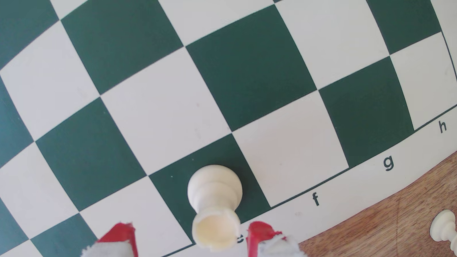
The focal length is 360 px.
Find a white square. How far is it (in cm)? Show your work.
Location: (160, 104)
Edges: (123, 136), (208, 89)
Span in the image = √((208 - 123)² + (136 - 89)²) = 97 px
Physical span ≈ 3.6 cm
Depth = focal length × physical span / span in the image = 360 × 3.6 / 97 = 13.4 cm
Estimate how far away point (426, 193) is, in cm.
14.3
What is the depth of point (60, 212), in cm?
14.0
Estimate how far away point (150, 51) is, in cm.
11.9
